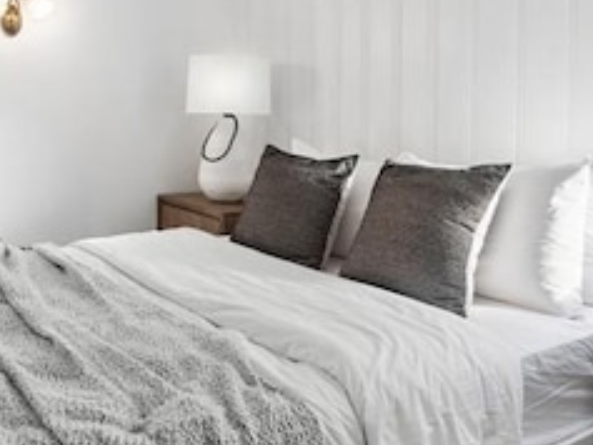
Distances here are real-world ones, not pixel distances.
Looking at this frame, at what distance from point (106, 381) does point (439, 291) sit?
1065 mm

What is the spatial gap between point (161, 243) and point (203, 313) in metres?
0.88

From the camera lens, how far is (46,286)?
214 centimetres

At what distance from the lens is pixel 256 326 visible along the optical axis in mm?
1871

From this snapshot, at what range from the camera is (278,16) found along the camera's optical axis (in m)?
3.78

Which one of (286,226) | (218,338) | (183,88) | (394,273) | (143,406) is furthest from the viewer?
(183,88)

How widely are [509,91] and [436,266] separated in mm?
895

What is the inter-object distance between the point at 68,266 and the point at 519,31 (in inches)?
70.7

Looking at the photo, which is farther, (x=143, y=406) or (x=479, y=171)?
(x=479, y=171)

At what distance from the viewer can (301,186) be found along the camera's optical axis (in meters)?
2.79

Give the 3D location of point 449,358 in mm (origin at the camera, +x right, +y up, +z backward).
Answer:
(341, -300, -1789)

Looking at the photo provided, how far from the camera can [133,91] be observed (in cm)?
387

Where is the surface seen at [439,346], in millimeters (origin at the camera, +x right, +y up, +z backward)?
(324, -277, -1815)

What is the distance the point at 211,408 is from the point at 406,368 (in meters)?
0.50

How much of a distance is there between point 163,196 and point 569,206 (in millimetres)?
2236

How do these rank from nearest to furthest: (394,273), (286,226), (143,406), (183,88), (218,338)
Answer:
(143,406)
(218,338)
(394,273)
(286,226)
(183,88)

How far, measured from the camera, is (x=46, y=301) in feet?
6.56

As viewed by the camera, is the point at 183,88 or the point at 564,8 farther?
the point at 183,88

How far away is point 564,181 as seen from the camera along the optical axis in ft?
7.70

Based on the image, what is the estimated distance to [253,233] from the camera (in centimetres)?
285

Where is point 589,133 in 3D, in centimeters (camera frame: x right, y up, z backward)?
(98, 32, -256)

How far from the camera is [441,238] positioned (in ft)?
7.39
